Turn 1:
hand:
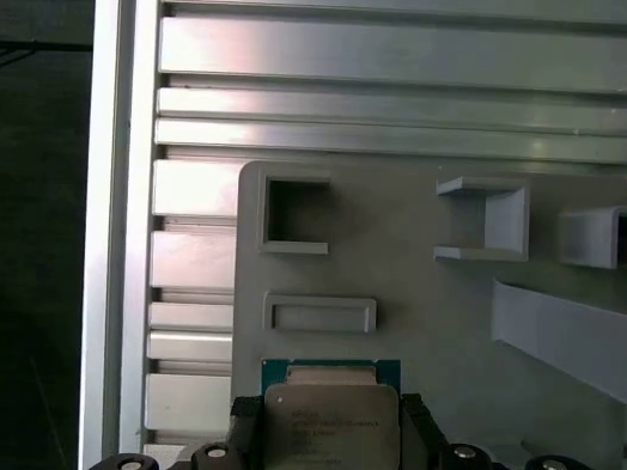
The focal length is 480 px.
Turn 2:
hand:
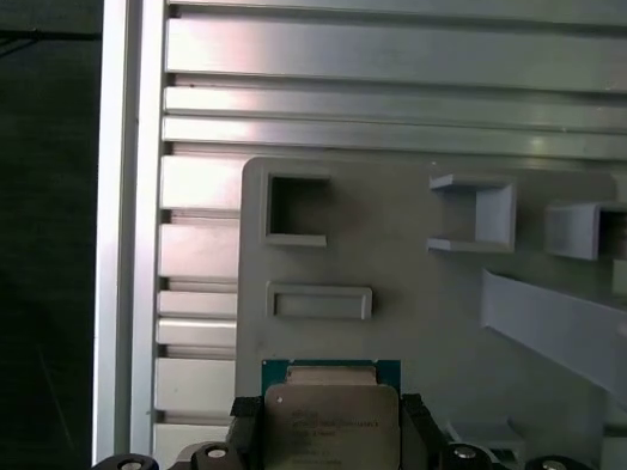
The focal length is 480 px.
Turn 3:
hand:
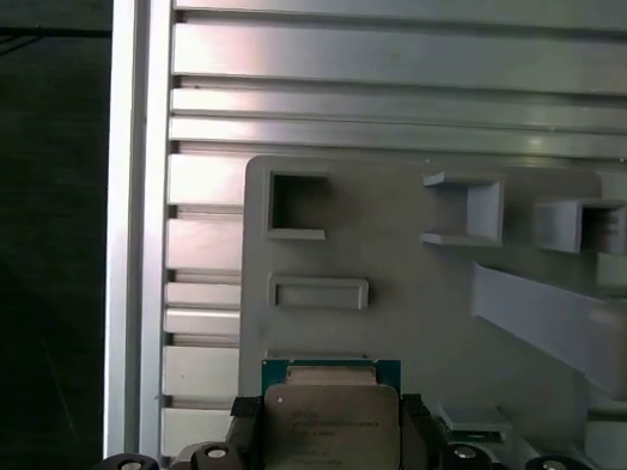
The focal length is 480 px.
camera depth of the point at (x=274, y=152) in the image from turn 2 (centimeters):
28
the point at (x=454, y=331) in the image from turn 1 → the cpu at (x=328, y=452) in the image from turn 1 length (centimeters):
13
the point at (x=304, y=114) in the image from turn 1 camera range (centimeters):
26
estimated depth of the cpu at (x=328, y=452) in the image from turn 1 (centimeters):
15
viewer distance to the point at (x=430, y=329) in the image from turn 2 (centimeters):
28
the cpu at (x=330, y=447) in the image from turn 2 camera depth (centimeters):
15
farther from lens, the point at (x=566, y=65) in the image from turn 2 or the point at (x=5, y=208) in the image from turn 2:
point at (x=5, y=208) in the image from turn 2
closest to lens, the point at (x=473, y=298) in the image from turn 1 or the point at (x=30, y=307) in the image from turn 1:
point at (x=473, y=298) in the image from turn 1
